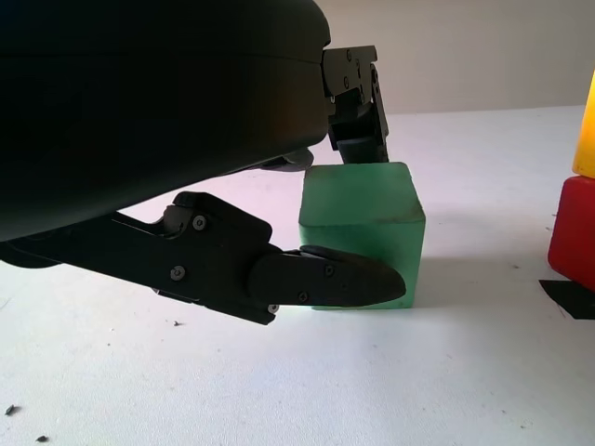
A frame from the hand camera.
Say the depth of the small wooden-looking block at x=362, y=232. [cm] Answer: ~12.2 cm
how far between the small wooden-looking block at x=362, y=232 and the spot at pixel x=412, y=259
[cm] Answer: ~2.4 cm
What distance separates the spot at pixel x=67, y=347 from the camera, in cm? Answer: ~15.6 cm
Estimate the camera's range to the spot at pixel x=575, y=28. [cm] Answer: ~50.1 cm
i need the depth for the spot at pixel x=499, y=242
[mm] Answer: ~202 mm
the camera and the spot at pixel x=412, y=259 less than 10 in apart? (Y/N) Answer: Y
